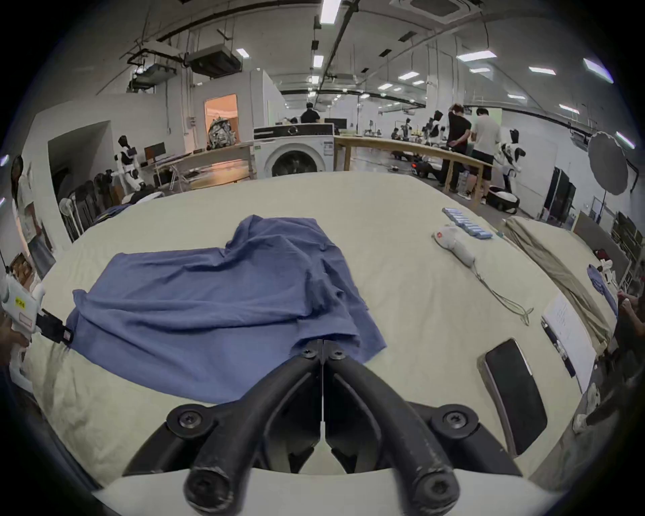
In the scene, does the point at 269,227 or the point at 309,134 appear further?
the point at 309,134

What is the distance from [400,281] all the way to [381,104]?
8.536 metres

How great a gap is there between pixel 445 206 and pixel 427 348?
575 millimetres

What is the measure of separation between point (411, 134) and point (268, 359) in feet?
22.595

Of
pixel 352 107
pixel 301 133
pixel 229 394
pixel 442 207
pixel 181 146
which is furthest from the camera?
pixel 352 107

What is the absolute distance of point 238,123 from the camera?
4561mm

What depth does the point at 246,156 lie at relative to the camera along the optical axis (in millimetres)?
1343

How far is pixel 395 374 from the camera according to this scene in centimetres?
17.6

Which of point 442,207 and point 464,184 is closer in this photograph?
point 442,207

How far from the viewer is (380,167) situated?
428.2 centimetres

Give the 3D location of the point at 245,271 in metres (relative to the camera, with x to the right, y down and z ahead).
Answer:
(-0.131, 0.023, 0.306)

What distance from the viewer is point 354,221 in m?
0.456

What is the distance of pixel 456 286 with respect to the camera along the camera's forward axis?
0.896 feet

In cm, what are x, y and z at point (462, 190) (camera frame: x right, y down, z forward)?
(253.2, -120.9, 270.5)

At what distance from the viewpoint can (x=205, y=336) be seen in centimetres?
21.3

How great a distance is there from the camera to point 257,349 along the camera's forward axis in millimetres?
205

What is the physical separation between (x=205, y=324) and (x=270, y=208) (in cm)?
38.9

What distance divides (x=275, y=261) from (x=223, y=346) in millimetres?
152

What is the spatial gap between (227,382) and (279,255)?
202 millimetres

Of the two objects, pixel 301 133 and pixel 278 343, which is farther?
pixel 301 133

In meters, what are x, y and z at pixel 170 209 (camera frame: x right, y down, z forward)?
(-0.630, -0.202, 0.611)

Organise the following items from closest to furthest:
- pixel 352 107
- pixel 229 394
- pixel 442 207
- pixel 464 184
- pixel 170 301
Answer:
1. pixel 229 394
2. pixel 170 301
3. pixel 442 207
4. pixel 464 184
5. pixel 352 107

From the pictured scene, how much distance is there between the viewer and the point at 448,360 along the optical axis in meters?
0.176
